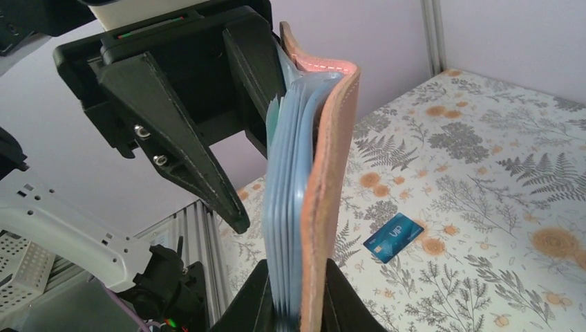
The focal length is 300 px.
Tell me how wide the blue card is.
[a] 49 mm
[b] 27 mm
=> a
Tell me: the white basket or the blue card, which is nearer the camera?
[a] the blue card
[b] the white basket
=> a
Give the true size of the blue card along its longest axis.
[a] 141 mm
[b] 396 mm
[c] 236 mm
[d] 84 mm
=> d
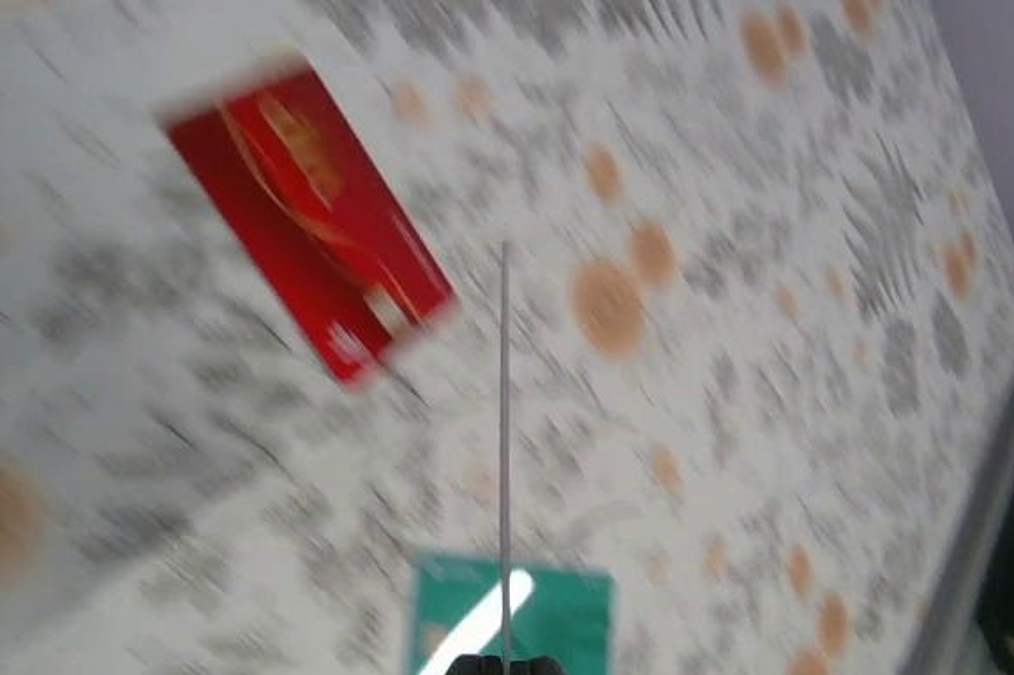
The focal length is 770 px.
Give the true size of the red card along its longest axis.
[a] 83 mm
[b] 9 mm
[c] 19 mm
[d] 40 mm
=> a
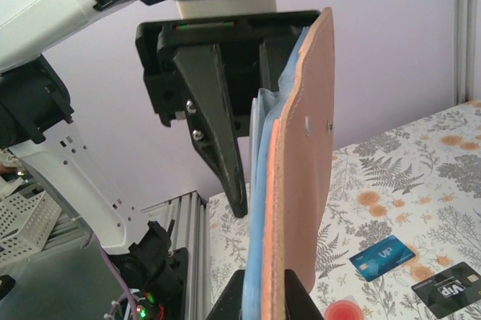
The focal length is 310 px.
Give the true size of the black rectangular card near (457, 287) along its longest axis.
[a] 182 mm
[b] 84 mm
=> b
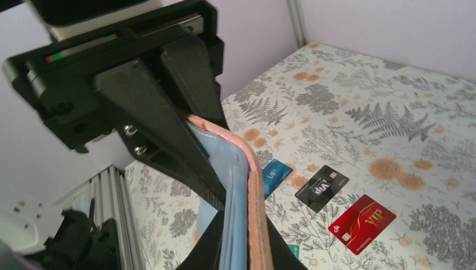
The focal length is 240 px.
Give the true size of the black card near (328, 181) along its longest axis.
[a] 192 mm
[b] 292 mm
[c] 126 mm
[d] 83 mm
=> d
